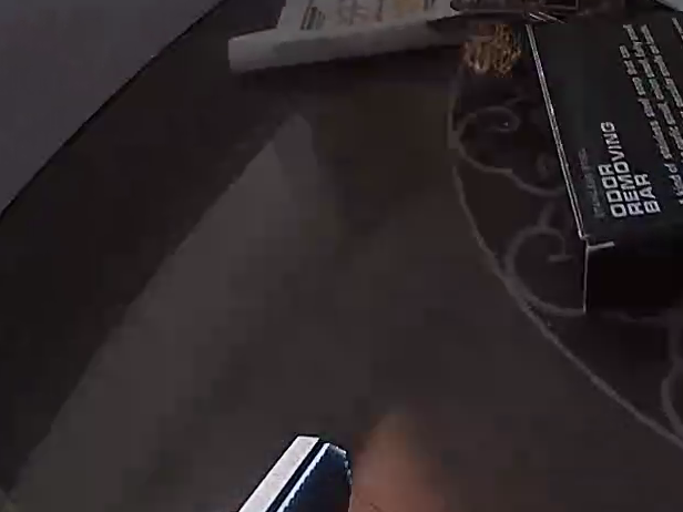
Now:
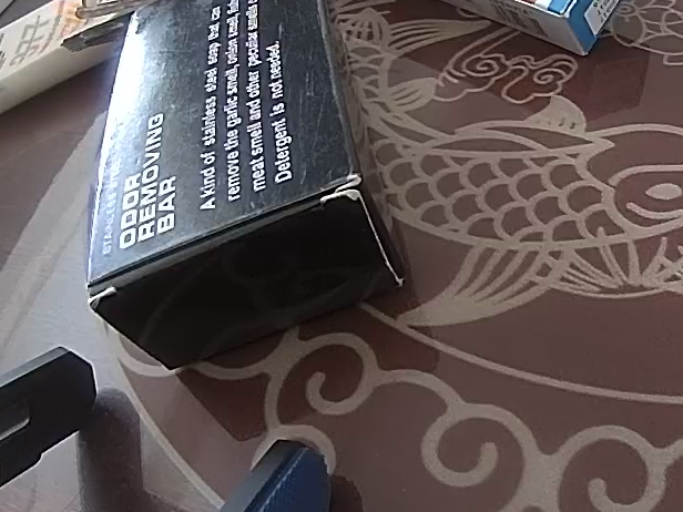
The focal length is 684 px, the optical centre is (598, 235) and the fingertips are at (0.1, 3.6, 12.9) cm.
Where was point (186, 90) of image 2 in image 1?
[622, 109]
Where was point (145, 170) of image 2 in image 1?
[615, 163]
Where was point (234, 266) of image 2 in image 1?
out of view
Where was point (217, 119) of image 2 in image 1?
[667, 140]
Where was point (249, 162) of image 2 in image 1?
out of view
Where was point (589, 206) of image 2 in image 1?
out of view
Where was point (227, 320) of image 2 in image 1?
[656, 283]
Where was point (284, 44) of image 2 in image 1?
out of view
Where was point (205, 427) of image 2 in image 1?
[612, 354]
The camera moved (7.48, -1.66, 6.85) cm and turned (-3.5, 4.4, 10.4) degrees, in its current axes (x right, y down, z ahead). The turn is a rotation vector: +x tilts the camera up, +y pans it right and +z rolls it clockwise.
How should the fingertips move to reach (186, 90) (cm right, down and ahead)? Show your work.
Same point in image 1: (622, 109)
Lens distortion: too large to triangulate
Depth ~ 12.9 cm
Right of the camera ~ -9.1 cm
Down from the camera ~ -3.2 cm
Offset = (right, down, depth) - fingertips = (-9.1, -3.2, 12.9) - (0.1, 3.6, 12.9) = (-9.2, -6.8, 0.0) cm
Between the fingers? no
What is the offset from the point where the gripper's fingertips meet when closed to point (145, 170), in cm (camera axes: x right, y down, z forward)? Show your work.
Same point in image 1: (615, 163)
Lens distortion: too large to triangulate
Depth ~ 11.6 cm
Right of the camera ~ -9.2 cm
Down from the camera ~ -1.3 cm
Offset = (right, down, depth) - fingertips = (-9.2, -1.3, 11.6) - (0.1, 3.6, 12.9) = (-9.3, -4.9, -1.3) cm
Between the fingers? no
